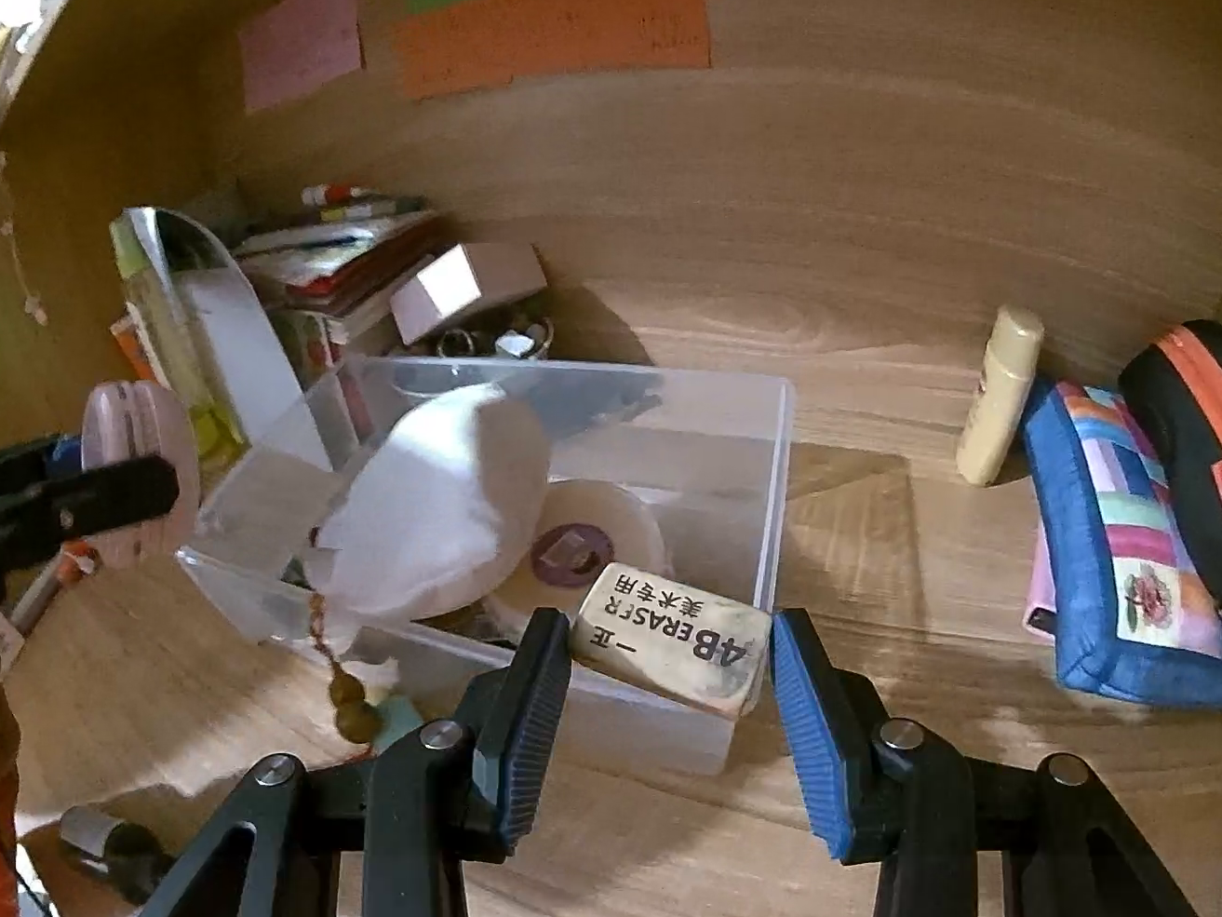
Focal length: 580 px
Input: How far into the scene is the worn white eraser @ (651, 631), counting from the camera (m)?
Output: 0.115 m or so.
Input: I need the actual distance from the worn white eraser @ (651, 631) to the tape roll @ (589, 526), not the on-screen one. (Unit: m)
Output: roughly 0.090 m
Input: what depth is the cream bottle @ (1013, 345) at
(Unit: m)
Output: Close to 0.234 m.
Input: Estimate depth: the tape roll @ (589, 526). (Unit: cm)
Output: Somewhere near 20.0 cm.
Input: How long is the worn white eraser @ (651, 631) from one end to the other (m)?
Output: About 0.040 m.
